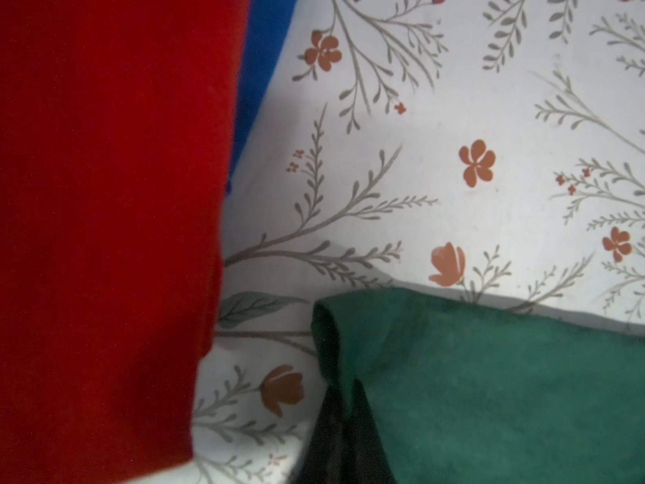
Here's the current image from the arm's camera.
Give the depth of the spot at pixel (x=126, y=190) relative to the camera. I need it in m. 0.046 meters.
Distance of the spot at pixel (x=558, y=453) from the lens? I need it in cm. The depth is 10.3 centimeters.
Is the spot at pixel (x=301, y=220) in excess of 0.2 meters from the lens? No.
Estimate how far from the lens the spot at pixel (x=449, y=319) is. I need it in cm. 9.9 centimeters, roughly.
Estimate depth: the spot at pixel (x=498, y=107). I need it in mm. That's 104 millimeters.
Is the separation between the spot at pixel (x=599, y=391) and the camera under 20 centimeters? Yes.
